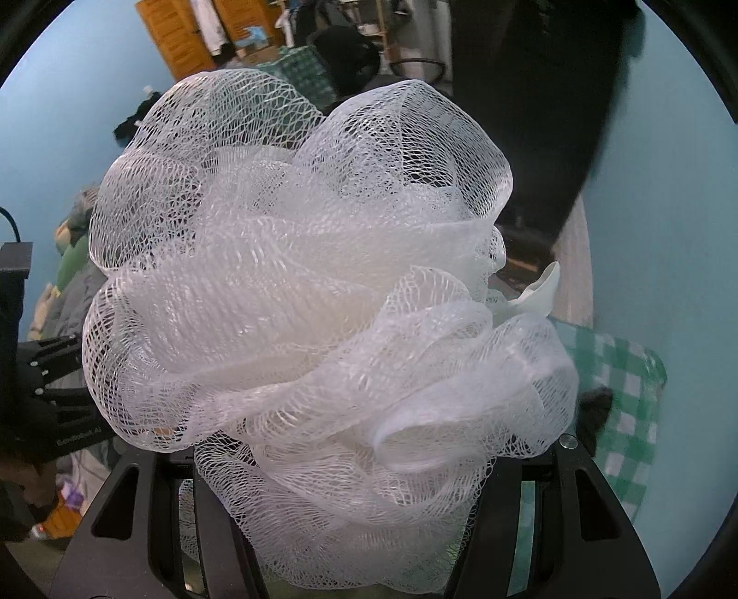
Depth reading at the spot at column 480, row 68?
52.5 centimeters.

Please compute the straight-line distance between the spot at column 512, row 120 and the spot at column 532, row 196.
31.9 centimeters.

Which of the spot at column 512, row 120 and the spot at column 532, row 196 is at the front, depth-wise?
The spot at column 512, row 120.

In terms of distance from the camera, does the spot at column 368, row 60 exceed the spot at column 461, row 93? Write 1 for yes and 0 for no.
1

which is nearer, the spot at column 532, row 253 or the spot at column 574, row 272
The spot at column 574, row 272.

